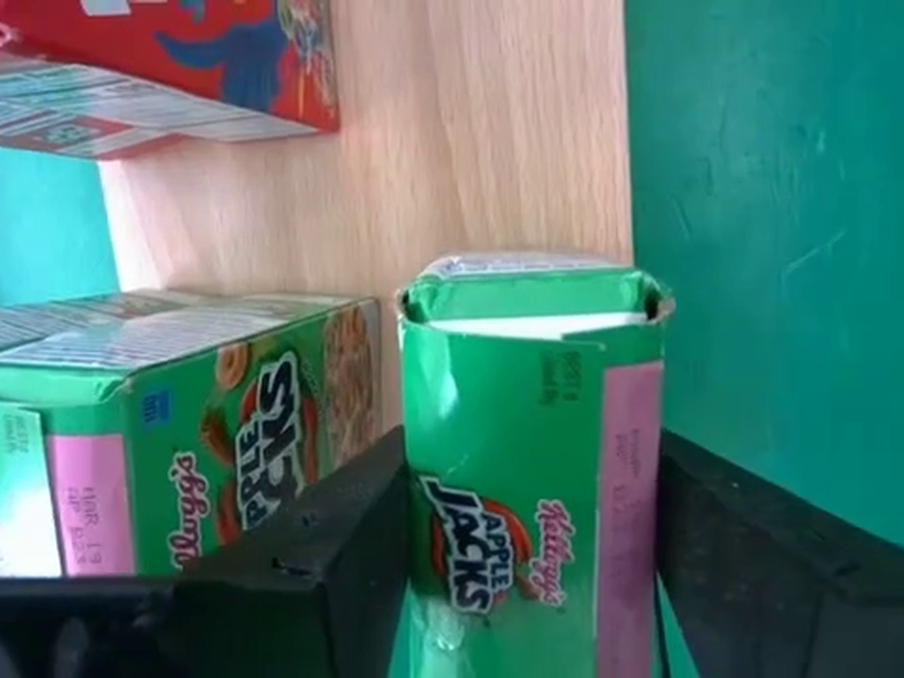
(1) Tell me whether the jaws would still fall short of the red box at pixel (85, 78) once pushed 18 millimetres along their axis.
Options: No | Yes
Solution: Yes
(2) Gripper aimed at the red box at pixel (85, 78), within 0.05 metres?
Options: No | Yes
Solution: No
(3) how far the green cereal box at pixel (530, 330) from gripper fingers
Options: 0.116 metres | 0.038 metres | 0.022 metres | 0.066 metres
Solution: 0.038 metres
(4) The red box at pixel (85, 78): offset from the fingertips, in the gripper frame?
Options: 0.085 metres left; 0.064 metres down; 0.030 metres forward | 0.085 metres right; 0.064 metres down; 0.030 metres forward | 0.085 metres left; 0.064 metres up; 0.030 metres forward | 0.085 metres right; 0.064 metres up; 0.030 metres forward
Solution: 0.085 metres left; 0.064 metres up; 0.030 metres forward
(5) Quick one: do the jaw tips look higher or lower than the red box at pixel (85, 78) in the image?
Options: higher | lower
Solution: lower
